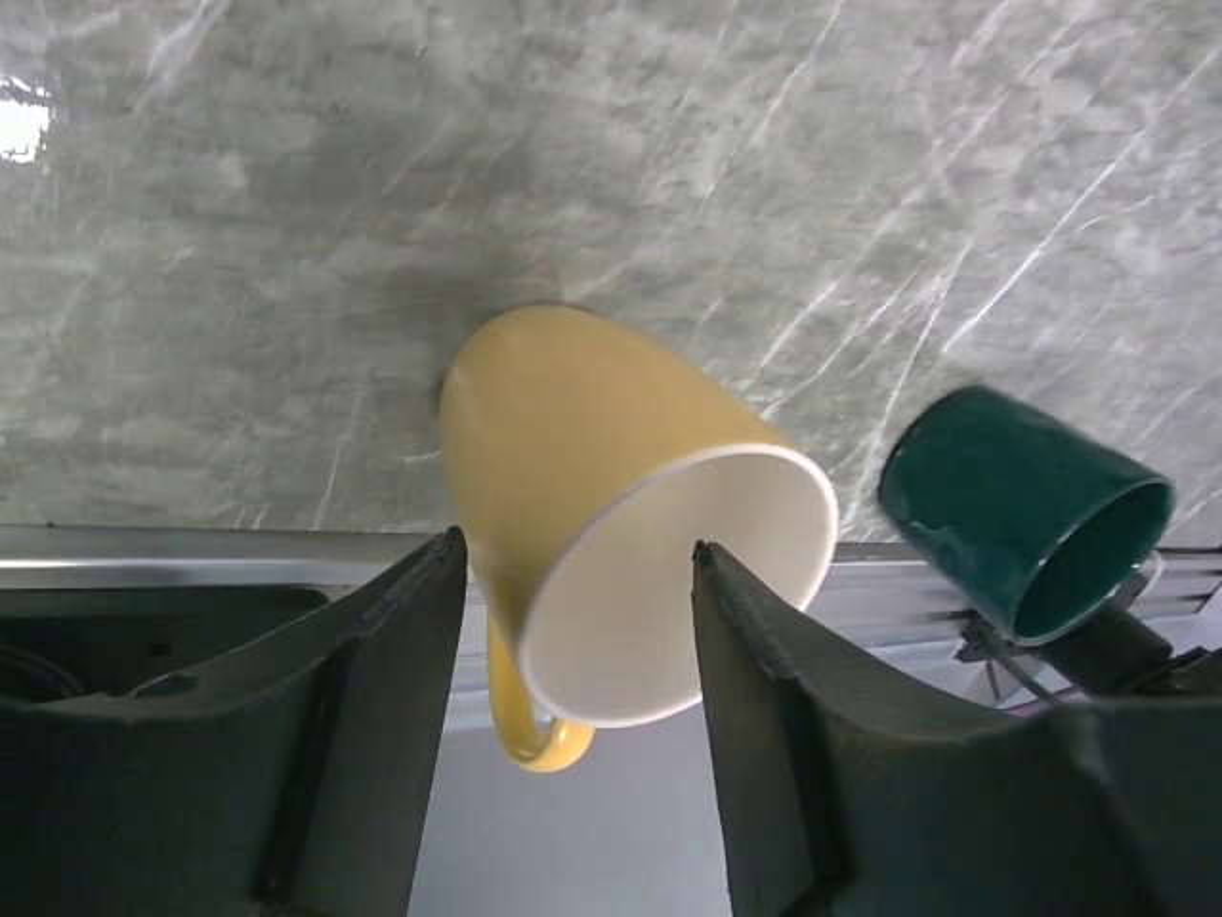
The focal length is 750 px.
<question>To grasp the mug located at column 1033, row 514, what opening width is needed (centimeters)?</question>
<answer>The mug located at column 1033, row 514 measures 7.8 centimeters across.</answer>
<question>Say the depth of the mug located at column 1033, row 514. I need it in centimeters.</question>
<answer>The mug located at column 1033, row 514 lies at roughly 28.6 centimeters from the camera.</answer>
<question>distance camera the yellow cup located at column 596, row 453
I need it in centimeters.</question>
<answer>Along the camera's viewing axis, the yellow cup located at column 596, row 453 is 14.8 centimeters out.</answer>
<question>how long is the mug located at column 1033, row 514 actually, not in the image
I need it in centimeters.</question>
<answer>The true length of the mug located at column 1033, row 514, not its pixel size, is 11.7 centimeters.</answer>
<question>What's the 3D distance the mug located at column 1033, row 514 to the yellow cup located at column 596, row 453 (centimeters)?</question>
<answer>In the real scene, the mug located at column 1033, row 514 and the yellow cup located at column 596, row 453 are separated by 21.7 centimeters, point to point.</answer>
